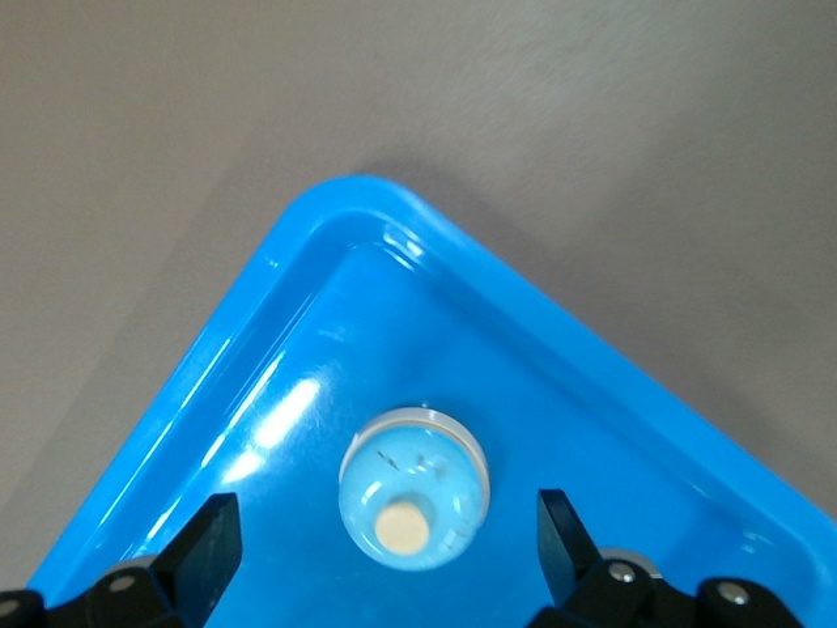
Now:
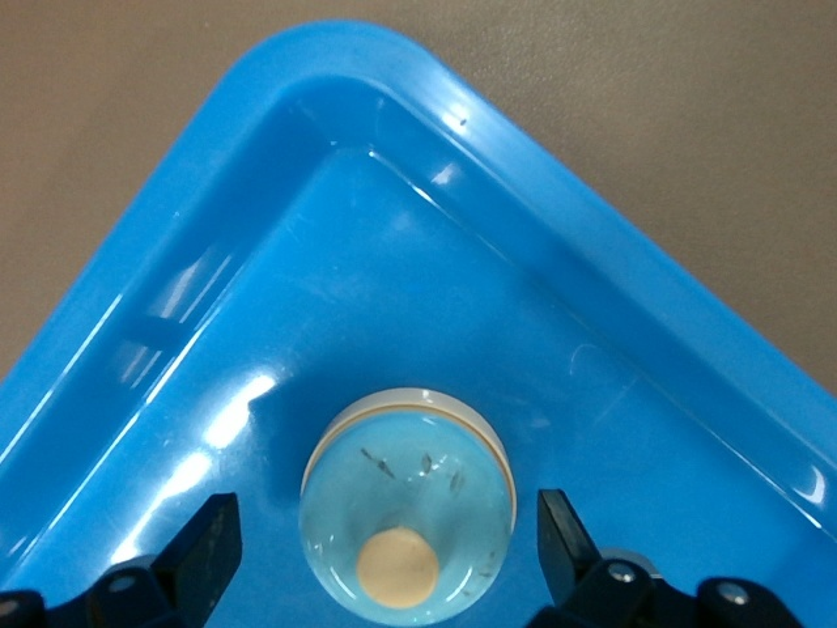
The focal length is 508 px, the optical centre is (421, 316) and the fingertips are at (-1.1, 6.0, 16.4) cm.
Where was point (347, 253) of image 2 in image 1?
[365, 314]
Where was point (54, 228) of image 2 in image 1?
[166, 300]
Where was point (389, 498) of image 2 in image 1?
[396, 484]
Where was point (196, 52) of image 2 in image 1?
[261, 178]
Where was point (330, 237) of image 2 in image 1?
[353, 303]
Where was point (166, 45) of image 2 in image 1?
[241, 174]
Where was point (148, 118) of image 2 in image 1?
[230, 224]
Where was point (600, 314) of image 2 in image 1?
[542, 359]
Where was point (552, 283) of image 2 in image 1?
[507, 335]
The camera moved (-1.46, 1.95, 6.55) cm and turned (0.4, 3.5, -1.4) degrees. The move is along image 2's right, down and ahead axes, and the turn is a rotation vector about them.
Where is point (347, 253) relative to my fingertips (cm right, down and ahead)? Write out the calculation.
In image 1: (365, 314)
Lens distortion: small
Corrected for the turn = (365, 314) rotated by (-0.4, -3.5, 1.4) degrees = (333, 316)
Shift in y = 316 - 253 = 63 px
Pixels from centre = 316 - 316 = 0 px
Depth = (focal length * move down - pixels from centre * move ahead) / shift = (508 * 1.95 - 0 * 6.55) / 63 = (990.6 - 0) / 63 = 990.6 / 63 = 15.7 cm
Right of the camera = (x - centre x) * depth / focal length = (347 - 421) * 15.7 / 508 = -2.3 cm
Down from the camera = (y - centre y) * depth / focal length = (253 - 316) * 15.7 / 508 = -1.9 cm
From the fingertips = (right, down, depth) - fingertips = (-2.3, -1.9, 15.7) - (-1.1, 6.0, 16.4) = (-1.2, -7.9, -0.7) cm
Between the fingers? no
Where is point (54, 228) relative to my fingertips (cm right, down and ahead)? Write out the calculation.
In image 1: (166, 300)
Lens distortion: small
Corrected for the turn = (166, 300) rotated by (-0.4, -3.5, 1.4) degrees = (126, 296)
Shift in x = 126 - 54 = 72 px
Pixels from centre = 126 - 421 = -295 px
Depth = (focal length * move right - pixels from centre * move ahead) / shift = (508 * (-1.46) - (-295) * 6.55) / 72 = (-741.68 - (-1932.25)) / 72 = 1190.57 / 72 = 16.5 cm
Right of the camera ≈ -12.1 cm
Down from the camera ≈ -2.9 cm
From the fingertips = (right, down, depth) - fingertips = (-12.1, -2.9, 16.5) - (-1.1, 6.0, 16.4) = (-11.0, -8.9, 0.1) cm
Between the fingers? no
